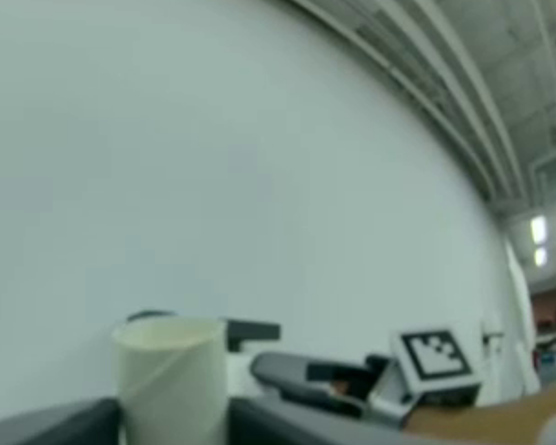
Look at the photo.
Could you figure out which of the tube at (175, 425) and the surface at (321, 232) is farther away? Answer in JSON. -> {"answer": "surface at (321, 232)"}
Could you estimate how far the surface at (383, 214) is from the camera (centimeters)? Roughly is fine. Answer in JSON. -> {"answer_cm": 85}
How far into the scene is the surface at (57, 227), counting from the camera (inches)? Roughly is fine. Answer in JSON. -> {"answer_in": 10}
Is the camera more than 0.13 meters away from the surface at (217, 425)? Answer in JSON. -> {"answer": false}
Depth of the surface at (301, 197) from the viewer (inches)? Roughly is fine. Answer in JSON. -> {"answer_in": 23}
